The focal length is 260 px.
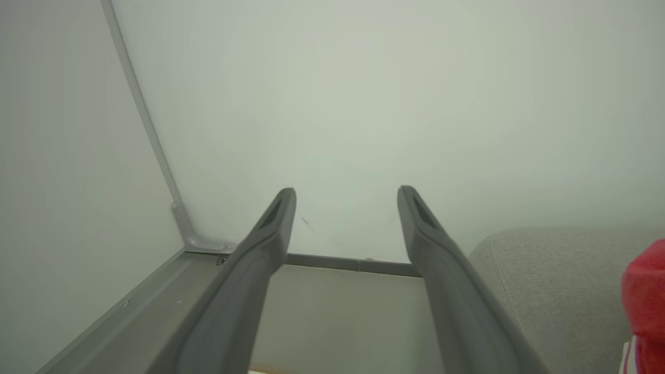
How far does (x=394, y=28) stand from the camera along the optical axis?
53.3 centimetres

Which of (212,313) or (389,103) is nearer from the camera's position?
(212,313)

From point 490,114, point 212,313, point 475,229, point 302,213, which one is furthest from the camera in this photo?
point 302,213

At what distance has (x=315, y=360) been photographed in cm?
63.5

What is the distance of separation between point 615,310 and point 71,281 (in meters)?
1.06

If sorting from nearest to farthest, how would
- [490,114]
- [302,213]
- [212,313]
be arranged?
[212,313], [490,114], [302,213]

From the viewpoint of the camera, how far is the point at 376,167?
27.37 inches

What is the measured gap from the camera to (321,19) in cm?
56.6

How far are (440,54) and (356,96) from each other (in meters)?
0.20

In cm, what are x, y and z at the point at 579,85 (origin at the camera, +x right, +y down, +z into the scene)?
(48.7, -23.7, 48.0)

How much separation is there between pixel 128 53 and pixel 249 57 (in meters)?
0.43

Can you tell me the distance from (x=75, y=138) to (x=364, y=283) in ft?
3.01

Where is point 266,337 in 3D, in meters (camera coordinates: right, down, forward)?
(-0.181, 0.362, 0.703)

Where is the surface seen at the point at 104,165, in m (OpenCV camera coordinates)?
(-0.664, -0.120, 0.729)

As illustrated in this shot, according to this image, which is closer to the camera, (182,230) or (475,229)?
(475,229)

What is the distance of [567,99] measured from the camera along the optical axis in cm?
49.9

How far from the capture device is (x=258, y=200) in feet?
2.88

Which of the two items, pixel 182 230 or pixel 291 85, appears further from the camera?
pixel 182 230

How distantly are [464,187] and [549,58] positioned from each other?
307 mm

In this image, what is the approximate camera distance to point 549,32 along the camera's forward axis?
1.497 ft

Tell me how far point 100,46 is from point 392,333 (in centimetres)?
114.7

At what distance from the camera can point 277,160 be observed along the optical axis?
77.9 centimetres

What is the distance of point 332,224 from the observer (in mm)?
835
